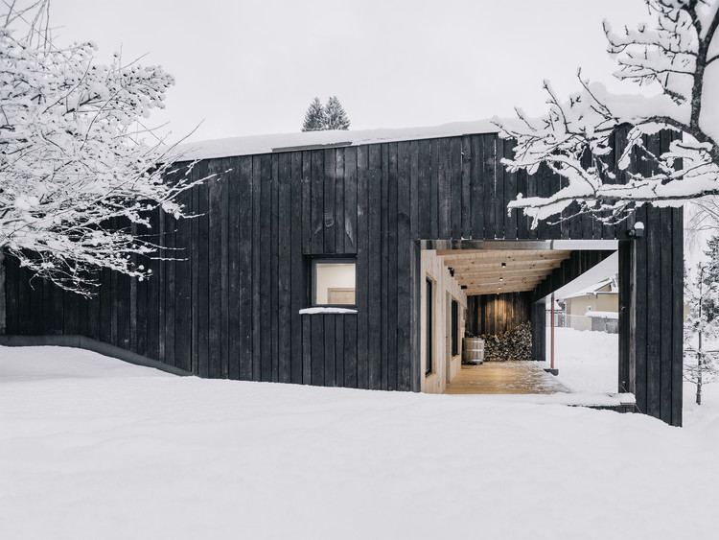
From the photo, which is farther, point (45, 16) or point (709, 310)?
point (709, 310)

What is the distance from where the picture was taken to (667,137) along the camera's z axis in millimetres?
5852

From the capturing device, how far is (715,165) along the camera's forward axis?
369cm

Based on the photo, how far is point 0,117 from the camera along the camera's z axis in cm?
406

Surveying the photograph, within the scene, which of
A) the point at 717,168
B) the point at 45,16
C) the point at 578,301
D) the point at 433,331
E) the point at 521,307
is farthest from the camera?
the point at 578,301

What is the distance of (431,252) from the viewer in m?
7.96

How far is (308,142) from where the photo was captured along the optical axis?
6.61m

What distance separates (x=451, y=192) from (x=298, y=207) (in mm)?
1946

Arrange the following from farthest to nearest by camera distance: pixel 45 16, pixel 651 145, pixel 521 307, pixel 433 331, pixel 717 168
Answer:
pixel 521 307 → pixel 433 331 → pixel 651 145 → pixel 45 16 → pixel 717 168

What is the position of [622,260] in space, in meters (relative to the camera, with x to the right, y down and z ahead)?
(3.17, -0.12, 6.19)

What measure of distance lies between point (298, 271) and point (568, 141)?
11.9 ft

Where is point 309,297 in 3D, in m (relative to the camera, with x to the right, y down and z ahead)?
(-0.65, 0.36, 6.61)

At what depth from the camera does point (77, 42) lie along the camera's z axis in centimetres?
454

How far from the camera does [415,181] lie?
6.32m

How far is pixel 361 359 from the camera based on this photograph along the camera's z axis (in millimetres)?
6332

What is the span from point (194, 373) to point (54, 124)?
3.84 metres

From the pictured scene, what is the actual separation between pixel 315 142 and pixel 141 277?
2801mm

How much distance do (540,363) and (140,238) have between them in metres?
13.5

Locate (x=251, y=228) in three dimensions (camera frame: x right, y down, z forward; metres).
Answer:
(-1.42, -0.54, 6.78)

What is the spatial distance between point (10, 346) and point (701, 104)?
28.1ft

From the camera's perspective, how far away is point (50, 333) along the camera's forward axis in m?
7.45

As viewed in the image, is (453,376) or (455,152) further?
(453,376)
